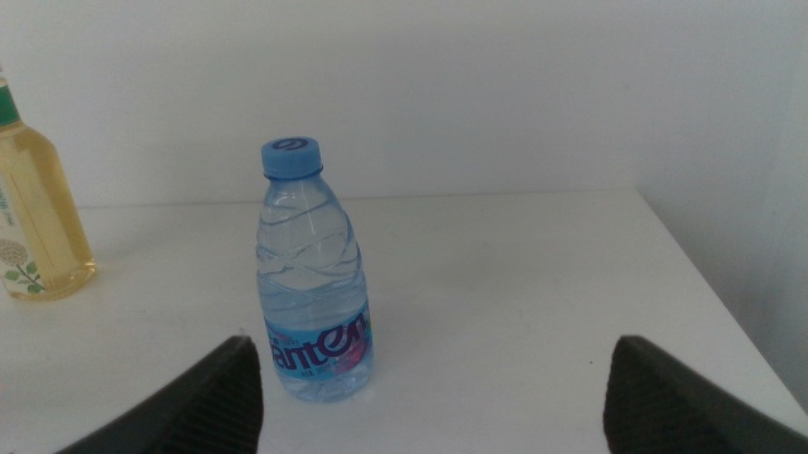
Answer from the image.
lateral correction for the bottle seen at 312,289: left
the bottle seen at 312,289 distance along gripper axis: 7.6 inches
